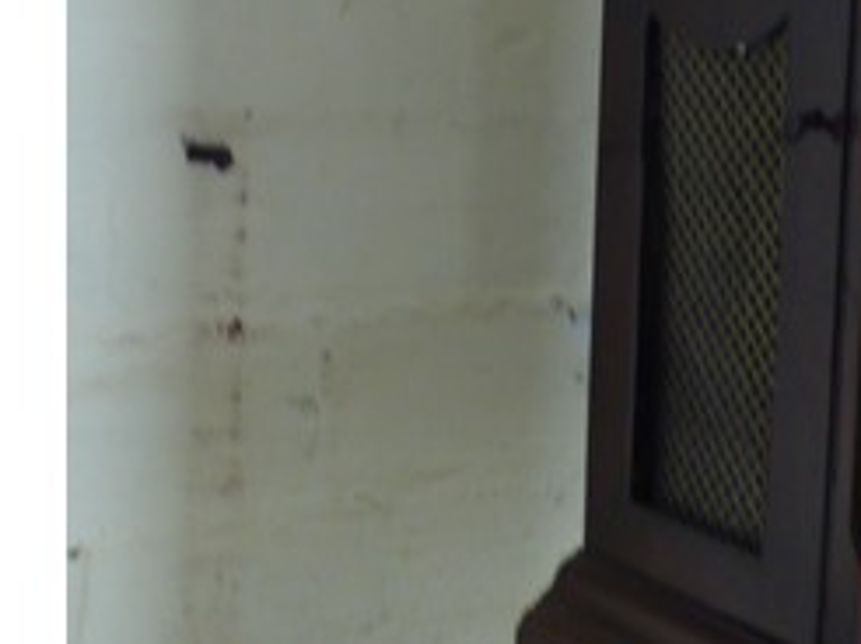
Input: Point column 859, row 397 further away than point column 306, row 428? Yes or no?
Output: no
Input: Which is nearer to the camera, would you say: the clock case or point column 208, row 183?
Output: Comparing the clock case with point column 208, row 183, the nearer to the camera is the clock case.
Input: How far does the camera sit from the brass mesh panel @ column 712, row 281?
Output: From where the picture was taken, the brass mesh panel @ column 712, row 281 is about 86.1 cm away.
Input: What is the distance between the camera and point column 239, row 575?
Output: The distance between the lens and point column 239, row 575 is 93.9 cm.
Input: Please estimate how far the brass mesh panel @ column 712, row 281 lies from the clock case @ column 841, row 166.
Output: The distance separating the brass mesh panel @ column 712, row 281 and the clock case @ column 841, row 166 is roughly 8.3 cm.
Input: Compute the norm of the vector from point column 859, row 397 to point column 208, row 183.
Output: Taking depth into account, point column 859, row 397 and point column 208, row 183 are 25.5 cm apart.
